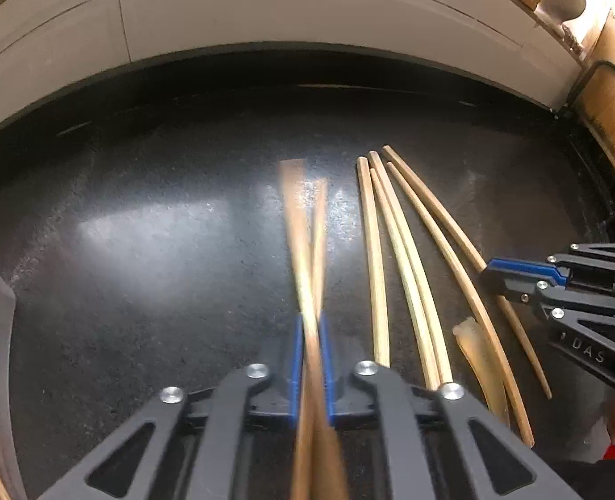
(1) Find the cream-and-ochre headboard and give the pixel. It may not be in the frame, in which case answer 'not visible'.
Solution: not visible
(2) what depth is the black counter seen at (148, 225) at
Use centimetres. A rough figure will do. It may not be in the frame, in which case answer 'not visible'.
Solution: ~14 cm
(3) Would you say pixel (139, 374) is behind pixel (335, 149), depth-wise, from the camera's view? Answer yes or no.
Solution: no
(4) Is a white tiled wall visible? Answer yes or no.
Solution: yes
